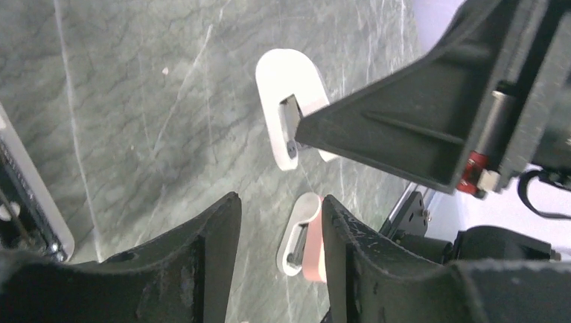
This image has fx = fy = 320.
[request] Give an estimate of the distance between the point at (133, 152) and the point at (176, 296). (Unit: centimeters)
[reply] ~12.5 cm
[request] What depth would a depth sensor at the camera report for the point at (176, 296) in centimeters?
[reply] ~7.0 cm
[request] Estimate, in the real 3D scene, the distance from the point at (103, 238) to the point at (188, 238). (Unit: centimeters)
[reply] ~10.0 cm
